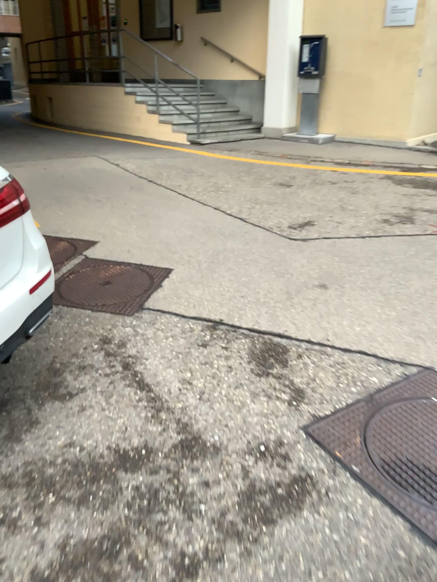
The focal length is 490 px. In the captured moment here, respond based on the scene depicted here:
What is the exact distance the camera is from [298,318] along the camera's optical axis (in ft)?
9.36

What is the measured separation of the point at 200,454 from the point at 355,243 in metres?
2.71

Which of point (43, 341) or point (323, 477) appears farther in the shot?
point (43, 341)

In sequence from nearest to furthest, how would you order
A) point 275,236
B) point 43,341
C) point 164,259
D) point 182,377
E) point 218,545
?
point 218,545, point 182,377, point 43,341, point 164,259, point 275,236

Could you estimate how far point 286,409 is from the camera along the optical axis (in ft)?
6.98

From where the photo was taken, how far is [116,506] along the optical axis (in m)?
1.64

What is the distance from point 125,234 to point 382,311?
7.25ft

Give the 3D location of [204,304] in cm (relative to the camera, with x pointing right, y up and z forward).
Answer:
(-8, -12, 299)

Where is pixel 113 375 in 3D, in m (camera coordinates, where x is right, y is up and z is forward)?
(-0.50, -0.44, 2.34)

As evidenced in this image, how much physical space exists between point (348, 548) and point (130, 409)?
3.37ft

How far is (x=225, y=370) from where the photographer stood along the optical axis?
2389 millimetres

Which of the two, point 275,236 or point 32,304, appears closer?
point 32,304

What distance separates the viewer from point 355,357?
2.50 m

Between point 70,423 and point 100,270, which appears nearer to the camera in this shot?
point 70,423

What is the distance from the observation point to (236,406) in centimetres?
213

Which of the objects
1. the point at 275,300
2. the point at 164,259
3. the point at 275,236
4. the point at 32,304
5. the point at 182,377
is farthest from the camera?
the point at 275,236

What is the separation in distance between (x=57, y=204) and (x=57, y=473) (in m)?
3.47

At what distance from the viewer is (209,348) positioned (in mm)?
2572

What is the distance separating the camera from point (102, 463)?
5.97ft

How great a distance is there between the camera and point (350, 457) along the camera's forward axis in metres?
1.87

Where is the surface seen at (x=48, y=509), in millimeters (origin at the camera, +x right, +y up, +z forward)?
(-569, -754, 1628)

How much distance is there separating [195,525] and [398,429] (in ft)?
3.11

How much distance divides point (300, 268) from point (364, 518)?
84.2 inches
